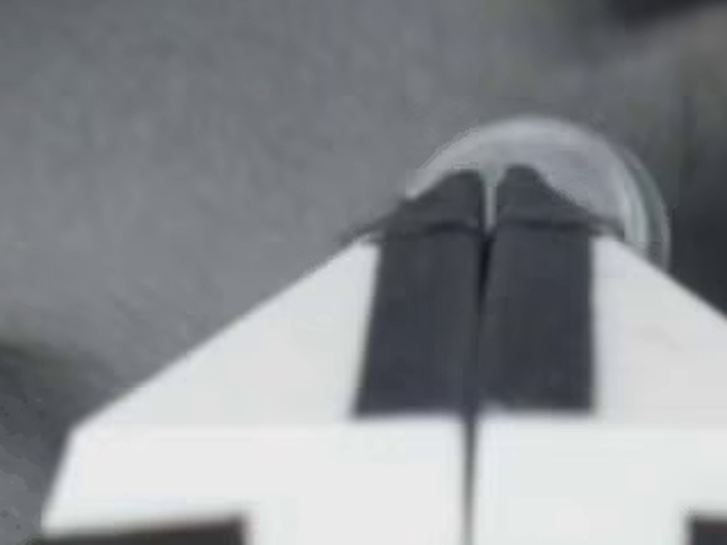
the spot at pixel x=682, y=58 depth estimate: 253 mm
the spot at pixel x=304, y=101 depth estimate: 286 mm
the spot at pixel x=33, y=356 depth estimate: 296 mm
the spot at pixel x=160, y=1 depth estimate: 311 mm
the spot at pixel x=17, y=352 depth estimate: 299 mm
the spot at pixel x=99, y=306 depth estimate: 293 mm
